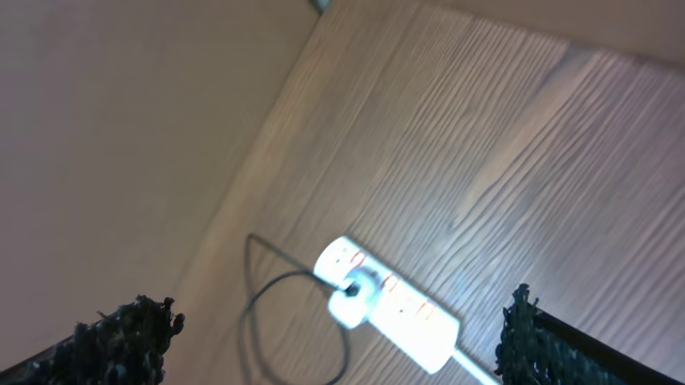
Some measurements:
depth at pixel (x=587, y=213) - 14.6 inches.
pixel (x=324, y=151) observed depth - 22.0 inches.
depth of pixel (x=459, y=364) - 16.2 inches.
